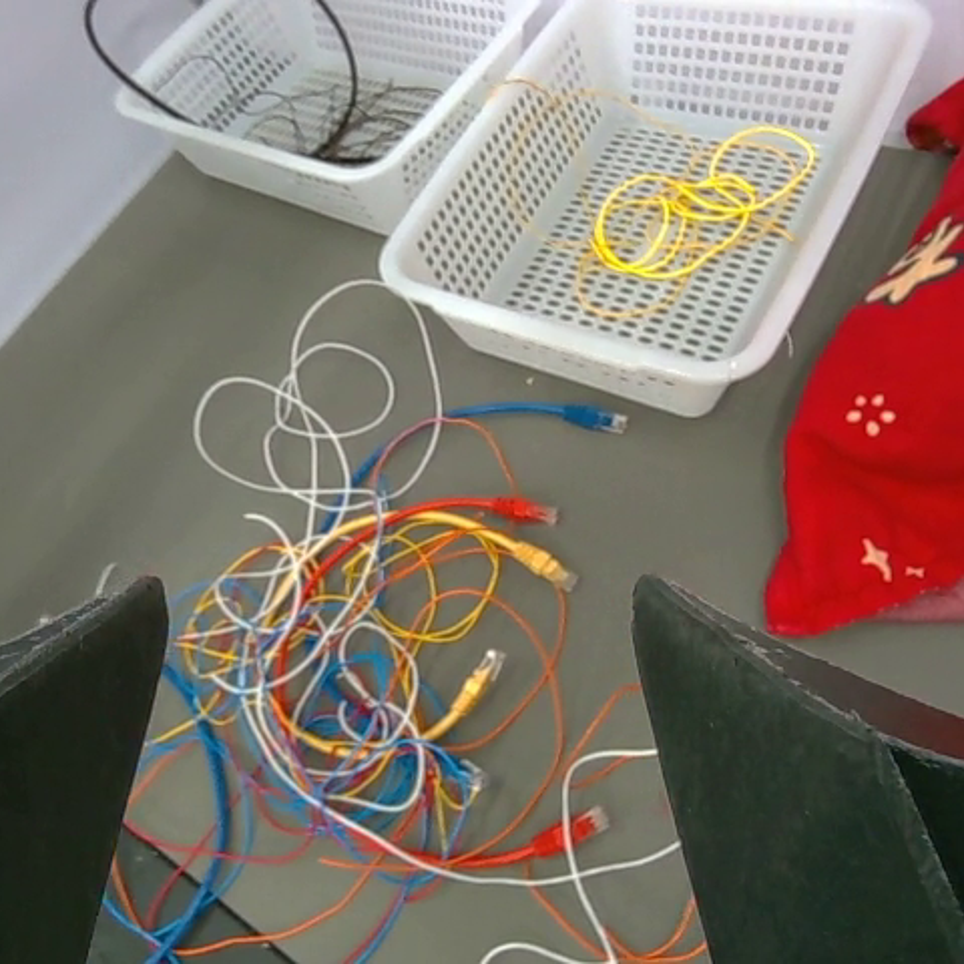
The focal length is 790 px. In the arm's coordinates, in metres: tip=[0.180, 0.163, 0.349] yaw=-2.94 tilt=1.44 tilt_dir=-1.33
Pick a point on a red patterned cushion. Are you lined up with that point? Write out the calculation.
Red patterned cushion: at (924, 440)
Where the gripper would land, going straight down: (562, 848)
Error right in the image ≈ 0.220 m
Error up in the image ≈ 0.188 m
Image right, in the arm's axes = (cos(yaw), sin(yaw)) = (cos(-2.94), sin(-2.94)) = (-0.980, -0.200)
Image up, in the arm's axes = (-sin(yaw), cos(yaw)) = (0.200, -0.980)
Move = error right · image right + error up · image up = 0.220 · (-0.980, -0.200) + 0.188 · (0.200, -0.980) = (-0.178, -0.228) m
Goal = tip + move = (0.180, 0.163) + (-0.178, -0.228) = (0.002, -0.065) m
Length of the move = √((-0.178)² + (-0.228)²) = 0.289 m
Lined up (within 0.02 m)? 0.289 ≥ 0.02, so no
